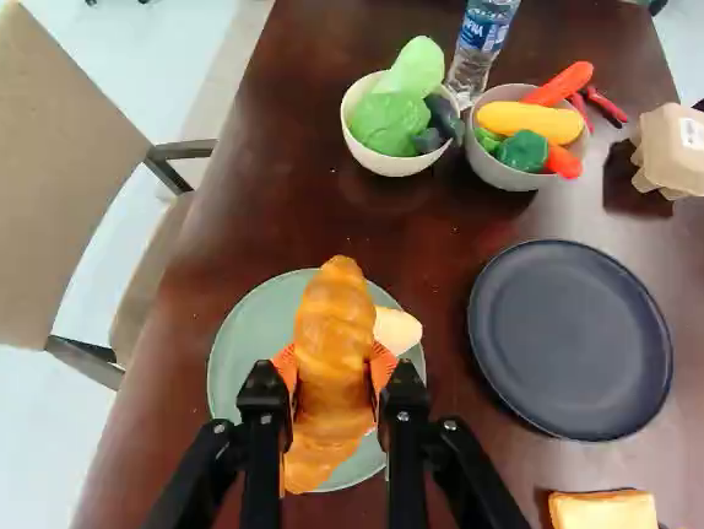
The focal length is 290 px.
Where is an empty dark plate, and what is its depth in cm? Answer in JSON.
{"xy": [568, 340], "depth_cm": 36.8}
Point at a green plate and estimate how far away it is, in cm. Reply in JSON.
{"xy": [241, 356], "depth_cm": 36.3}
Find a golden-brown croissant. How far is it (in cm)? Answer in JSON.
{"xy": [332, 333], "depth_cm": 15.9}
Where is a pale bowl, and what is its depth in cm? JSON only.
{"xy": [388, 160], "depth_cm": 38.9}
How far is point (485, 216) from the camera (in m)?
0.43
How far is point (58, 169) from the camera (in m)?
0.51
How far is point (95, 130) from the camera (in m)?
0.56
